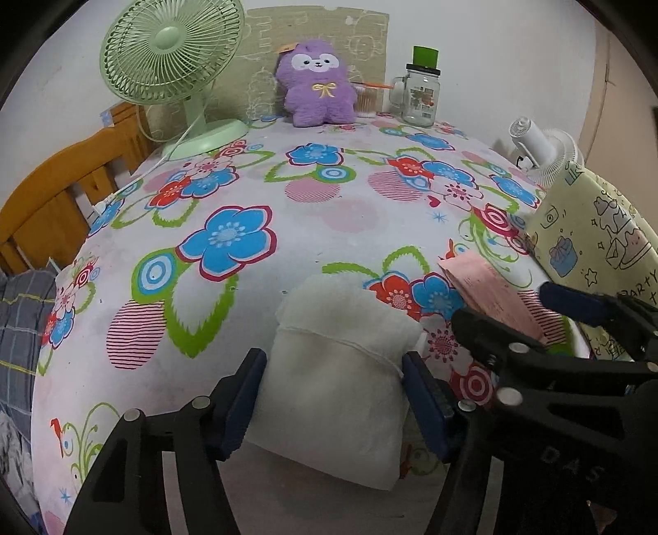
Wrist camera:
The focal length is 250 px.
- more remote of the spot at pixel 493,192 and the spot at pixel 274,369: spot at pixel 493,192
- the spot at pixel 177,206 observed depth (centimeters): 22.6
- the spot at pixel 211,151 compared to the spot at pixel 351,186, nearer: spot at pixel 351,186
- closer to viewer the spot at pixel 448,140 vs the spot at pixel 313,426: spot at pixel 313,426
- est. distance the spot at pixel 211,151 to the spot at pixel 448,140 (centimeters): 42.0
